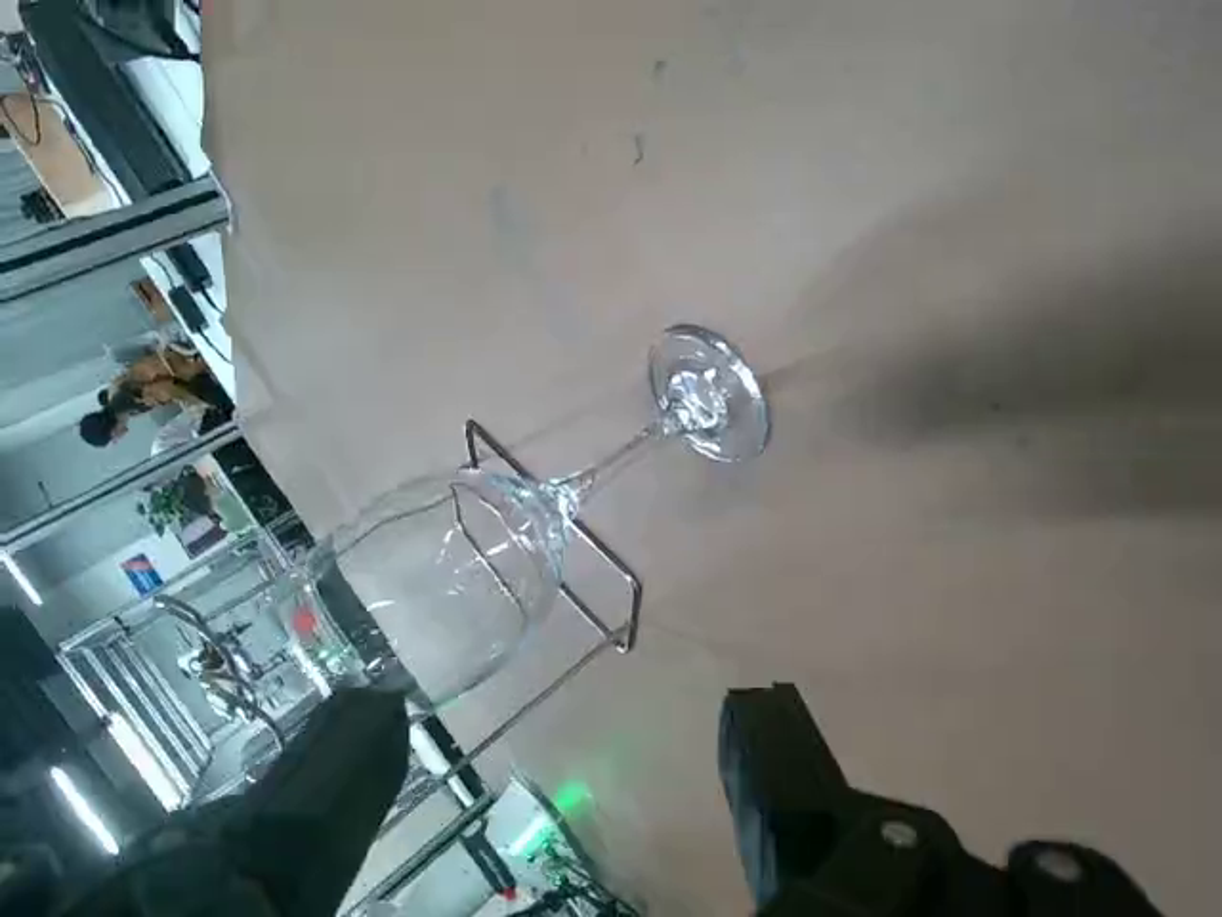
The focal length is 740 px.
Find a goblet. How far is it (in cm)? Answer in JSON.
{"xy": [451, 558], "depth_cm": 24.9}
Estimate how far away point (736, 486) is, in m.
0.358
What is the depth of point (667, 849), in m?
0.844
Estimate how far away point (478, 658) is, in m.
0.253
